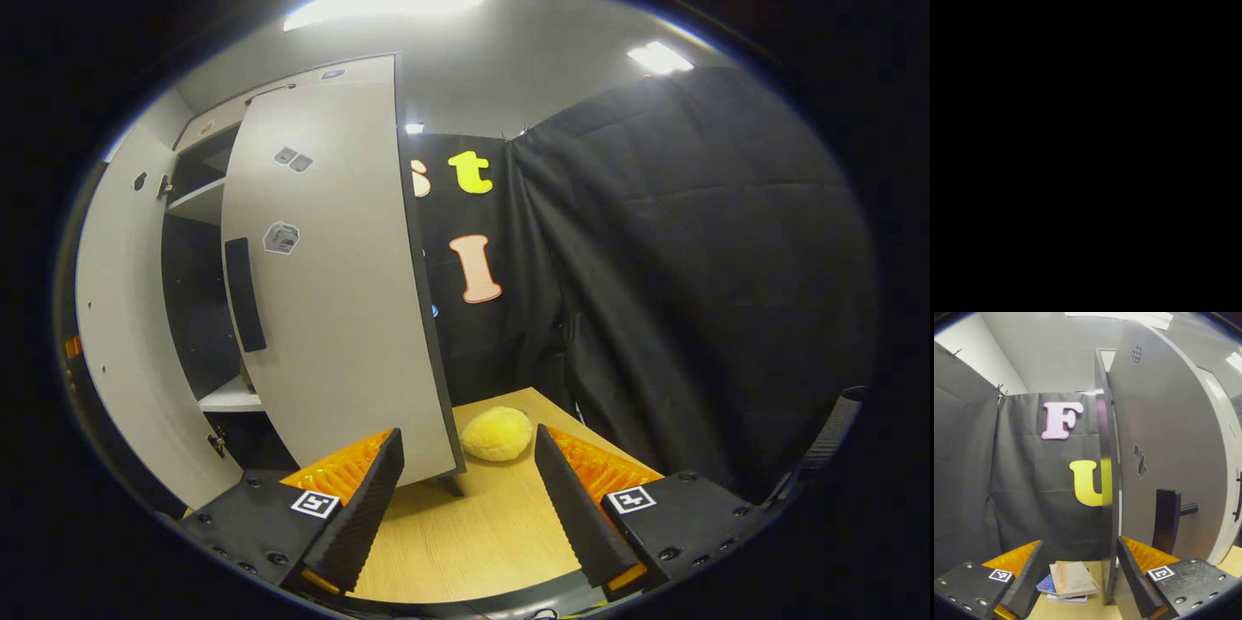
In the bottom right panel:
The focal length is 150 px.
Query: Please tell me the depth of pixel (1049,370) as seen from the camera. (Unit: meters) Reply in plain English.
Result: In this image, the depth of pixel (1049,370) is roughly 1.820 m.
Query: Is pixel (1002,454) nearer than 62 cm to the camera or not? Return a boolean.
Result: False
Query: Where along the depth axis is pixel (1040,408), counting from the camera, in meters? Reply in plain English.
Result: Pixel (1040,408) has a depth from the camera of 0.957 m.
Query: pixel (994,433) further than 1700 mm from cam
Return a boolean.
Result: False
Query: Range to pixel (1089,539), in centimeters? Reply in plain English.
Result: Measured from the camera, pixel (1089,539) is 86.4 cm away.
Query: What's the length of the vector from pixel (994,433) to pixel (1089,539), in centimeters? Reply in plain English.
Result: The direct distance between pixel (994,433) and pixel (1089,539) works out to 103.4 cm.
